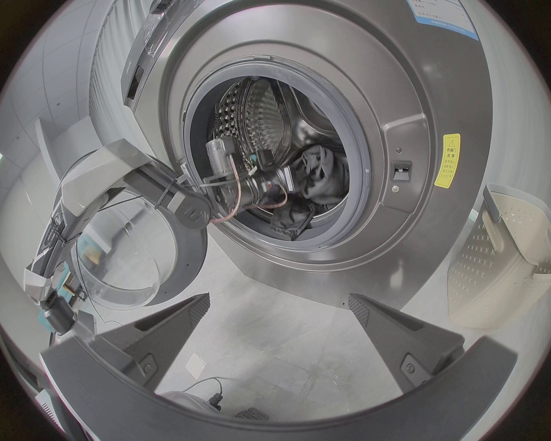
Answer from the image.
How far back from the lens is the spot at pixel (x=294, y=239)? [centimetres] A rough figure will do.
roughly 31 centimetres
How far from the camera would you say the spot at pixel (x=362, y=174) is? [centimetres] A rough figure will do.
roughly 14 centimetres
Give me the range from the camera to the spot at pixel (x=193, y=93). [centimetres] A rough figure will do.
roughly 15 centimetres
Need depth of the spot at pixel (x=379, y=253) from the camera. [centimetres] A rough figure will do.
roughly 20 centimetres
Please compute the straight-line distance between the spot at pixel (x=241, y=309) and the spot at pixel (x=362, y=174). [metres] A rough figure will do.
roughly 0.62 metres
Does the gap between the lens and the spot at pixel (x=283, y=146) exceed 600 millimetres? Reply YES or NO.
NO
